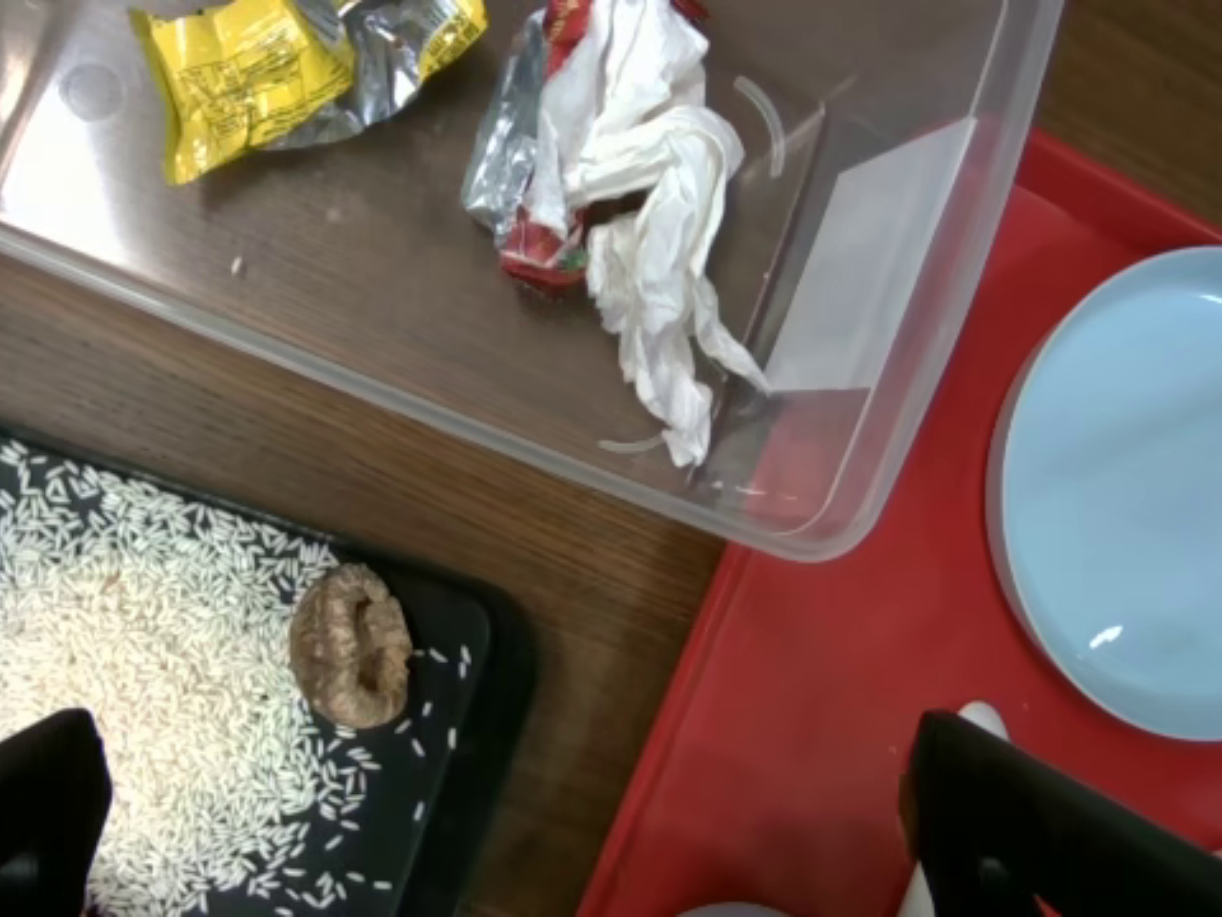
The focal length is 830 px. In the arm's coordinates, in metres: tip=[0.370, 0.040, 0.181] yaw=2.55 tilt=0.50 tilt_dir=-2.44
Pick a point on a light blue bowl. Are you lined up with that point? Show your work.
Light blue bowl: at (1159, 449)
Where the gripper would land: (429, 571)
Error right in the picture ≈ 0.288 m
Error up in the picture ≈ 0.044 m
Picture right, in the arm's axes = (cos(yaw), sin(yaw)) = (cos(2.55), sin(2.55)) = (-0.830, 0.558)
Picture up, in the arm's axes = (-sin(yaw), cos(yaw)) = (-0.558, -0.830)
Move = error right × picture right + error up × picture up = 0.288 × (-0.830, 0.558) + 0.044 × (-0.558, -0.830) = (-0.264, 0.124) m
Target = tip + move = (0.370, 0.040) + (-0.264, 0.124) = (0.106, 0.164) m
Distance to move = √((-0.264)² + 0.124²) = 0.292 m
Lined up (within 0.02 m)? 0.292 ≥ 0.02, so no
